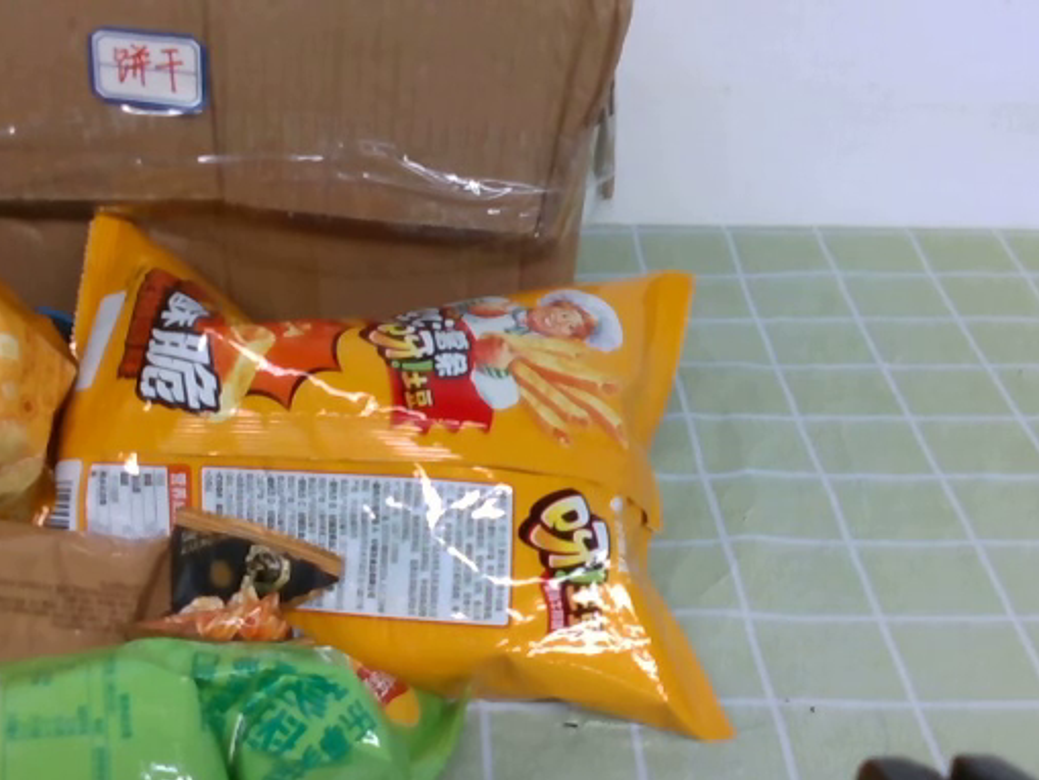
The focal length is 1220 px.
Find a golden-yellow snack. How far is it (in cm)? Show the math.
Location: (458, 448)
Opposite edges: (62, 442), (657, 502)
Apparent size = sqrt((657 - 62)^2 + (502 - 442)^2) = 598 px
Actual size: about 20.6 cm
Distance from the camera = focal length * actual size / apparent size = 1220 * 20.6 / 598 = 42.0 cm
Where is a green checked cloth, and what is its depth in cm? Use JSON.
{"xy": [880, 560], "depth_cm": 47.5}
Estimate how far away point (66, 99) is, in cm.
42.4
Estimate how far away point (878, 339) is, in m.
0.59
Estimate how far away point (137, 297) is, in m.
0.42
